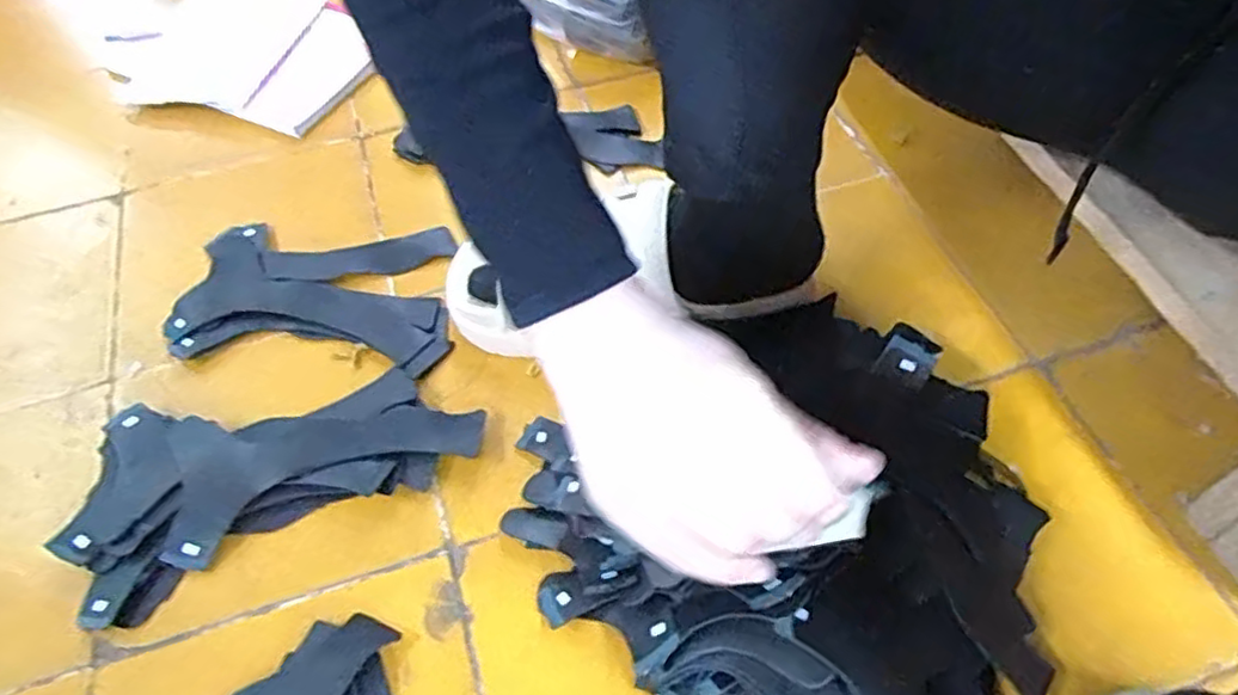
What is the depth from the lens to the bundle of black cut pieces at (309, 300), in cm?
57.8
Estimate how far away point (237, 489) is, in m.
0.468
